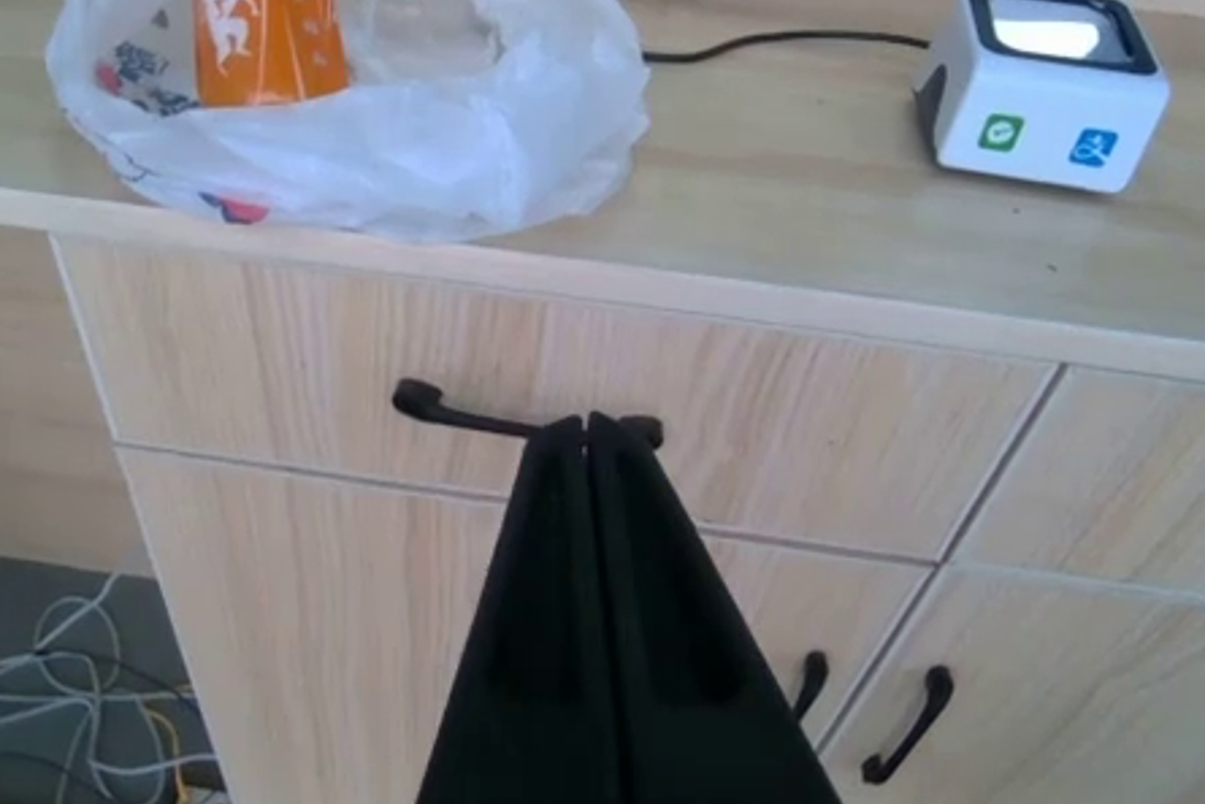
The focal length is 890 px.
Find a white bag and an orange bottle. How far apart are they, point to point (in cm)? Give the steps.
White bag: at (483, 125), depth ≈ 30.2 cm
Orange bottle: at (272, 60), depth ≈ 36.2 cm
Gap across the image ≈ 10.2 cm
Depth gap = 36.2 - 30.2 = 6.0 cm
Straight-line distance = √(gap across the image² + depth gap²) = √(10.2² + 6.0²) = 11.8 cm
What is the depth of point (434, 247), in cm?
36.3
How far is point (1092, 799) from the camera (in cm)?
58.9
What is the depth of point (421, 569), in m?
0.51
